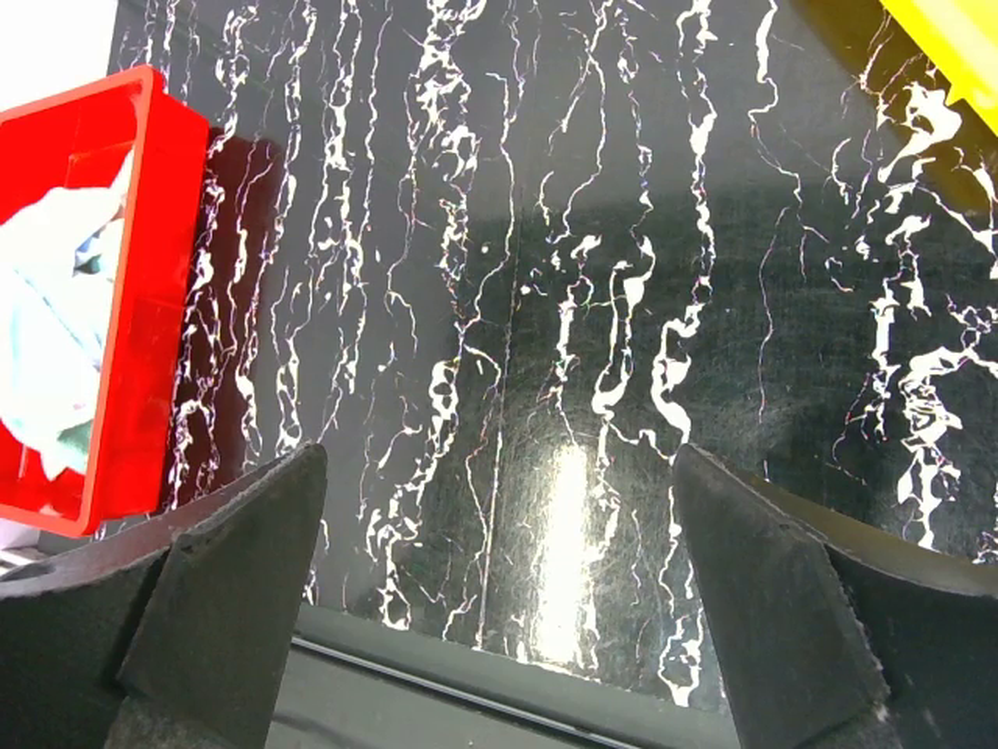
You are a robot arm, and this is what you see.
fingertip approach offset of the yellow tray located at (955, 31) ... 22.8 centimeters.
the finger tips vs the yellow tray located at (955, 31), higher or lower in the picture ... Lower.
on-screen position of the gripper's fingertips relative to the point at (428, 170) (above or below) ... Below.
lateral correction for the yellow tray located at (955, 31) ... Right.
